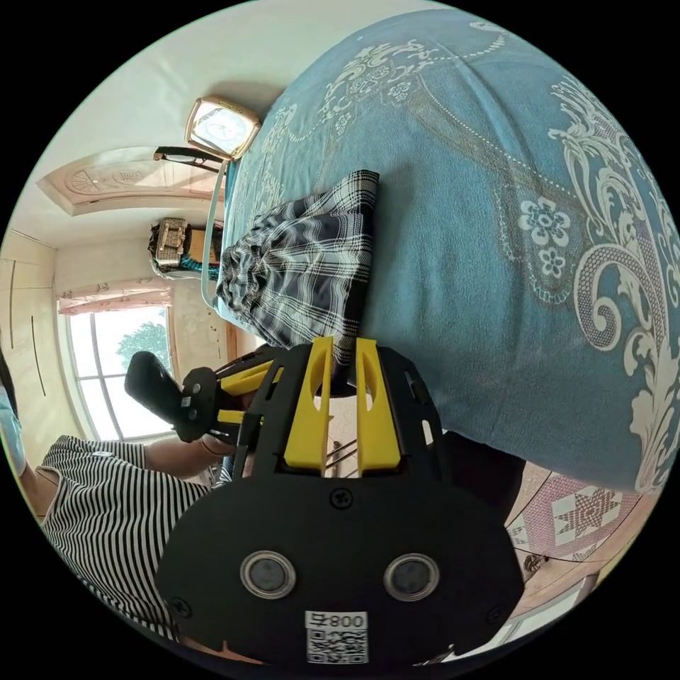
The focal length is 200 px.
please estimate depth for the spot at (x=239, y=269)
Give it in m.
0.620 metres
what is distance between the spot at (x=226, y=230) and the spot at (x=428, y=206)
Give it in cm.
121.5 centimetres
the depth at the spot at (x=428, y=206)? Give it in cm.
15.6 centimetres
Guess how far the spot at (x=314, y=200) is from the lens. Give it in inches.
10.9 inches
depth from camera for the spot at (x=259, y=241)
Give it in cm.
46.8 centimetres
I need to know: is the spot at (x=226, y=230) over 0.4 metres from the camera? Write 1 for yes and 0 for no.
1
